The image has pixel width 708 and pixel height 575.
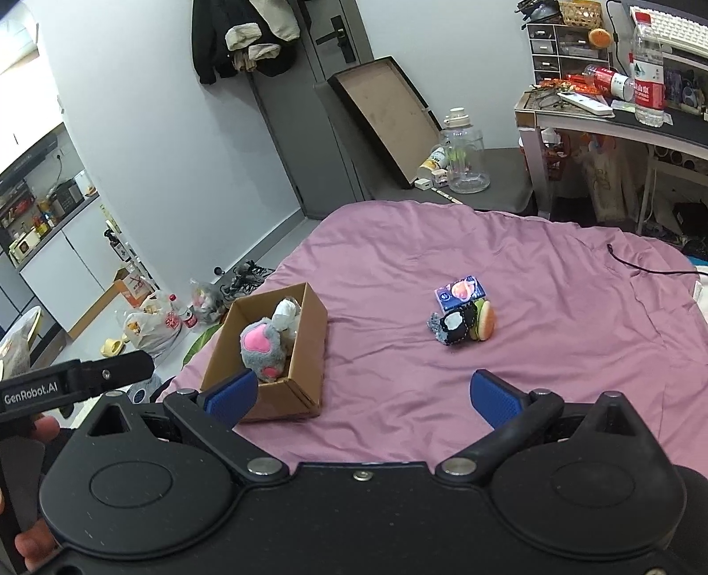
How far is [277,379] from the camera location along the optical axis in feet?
1.697

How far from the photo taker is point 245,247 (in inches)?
69.29

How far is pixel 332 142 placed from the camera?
149.2 centimetres

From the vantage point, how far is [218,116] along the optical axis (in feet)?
4.660

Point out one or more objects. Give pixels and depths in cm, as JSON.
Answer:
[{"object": "burger plush", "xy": [485, 320], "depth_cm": 43.3}, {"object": "cardboard box", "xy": [309, 349], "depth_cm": 47.1}, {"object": "purple bed", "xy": [552, 353], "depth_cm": 38.8}, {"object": "blue packet", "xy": [460, 293], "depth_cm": 51.1}]

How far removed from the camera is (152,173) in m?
1.256

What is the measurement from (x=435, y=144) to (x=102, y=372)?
116.1 centimetres

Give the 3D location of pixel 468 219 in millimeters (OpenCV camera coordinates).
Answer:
(246, -146, 673)

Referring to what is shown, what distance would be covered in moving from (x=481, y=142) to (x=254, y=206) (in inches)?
52.22

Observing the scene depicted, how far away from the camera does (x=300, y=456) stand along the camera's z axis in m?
0.404

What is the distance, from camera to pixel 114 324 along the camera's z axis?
6.053 ft

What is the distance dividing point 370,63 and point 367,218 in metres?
0.605

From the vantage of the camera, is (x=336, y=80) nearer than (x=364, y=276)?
No

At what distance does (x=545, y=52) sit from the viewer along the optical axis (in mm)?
590

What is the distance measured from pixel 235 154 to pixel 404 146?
101.5 cm

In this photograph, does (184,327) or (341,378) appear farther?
(184,327)

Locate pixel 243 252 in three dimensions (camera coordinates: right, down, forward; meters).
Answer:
(-0.611, -0.192, 1.752)

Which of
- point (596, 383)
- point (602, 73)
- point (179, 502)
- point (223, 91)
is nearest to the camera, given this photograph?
point (179, 502)
